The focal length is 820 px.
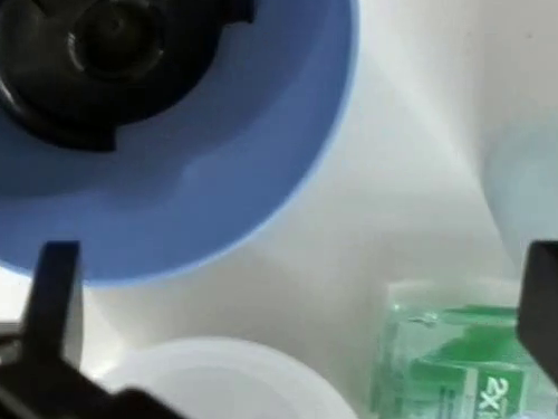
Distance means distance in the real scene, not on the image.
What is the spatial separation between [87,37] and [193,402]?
0.166m

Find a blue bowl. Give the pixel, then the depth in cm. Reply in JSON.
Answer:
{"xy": [297, 57], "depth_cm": 29.0}

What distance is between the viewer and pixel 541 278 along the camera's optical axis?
164 millimetres

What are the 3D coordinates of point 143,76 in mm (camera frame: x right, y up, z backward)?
(-51, 50, -304)

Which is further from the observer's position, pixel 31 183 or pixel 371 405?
pixel 371 405

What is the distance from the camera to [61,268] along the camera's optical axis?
13.9 centimetres

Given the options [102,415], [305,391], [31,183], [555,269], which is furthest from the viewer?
[305,391]

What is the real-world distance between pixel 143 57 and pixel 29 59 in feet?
0.138

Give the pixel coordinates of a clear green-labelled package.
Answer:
[459,381]

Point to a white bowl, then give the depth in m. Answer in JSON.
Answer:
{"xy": [234, 393], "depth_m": 0.356}

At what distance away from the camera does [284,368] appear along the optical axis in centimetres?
33.2

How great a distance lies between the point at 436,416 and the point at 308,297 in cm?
6.7

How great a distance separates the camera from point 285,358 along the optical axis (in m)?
0.325

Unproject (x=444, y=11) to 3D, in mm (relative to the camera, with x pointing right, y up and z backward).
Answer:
(61, 74, -317)

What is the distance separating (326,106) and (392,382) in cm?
12.9

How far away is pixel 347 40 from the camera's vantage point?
0.257 meters

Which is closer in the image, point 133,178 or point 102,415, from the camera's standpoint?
point 102,415

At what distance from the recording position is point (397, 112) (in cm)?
32.8

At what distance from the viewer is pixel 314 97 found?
0.277 meters

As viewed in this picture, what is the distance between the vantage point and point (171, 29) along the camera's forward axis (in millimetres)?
298
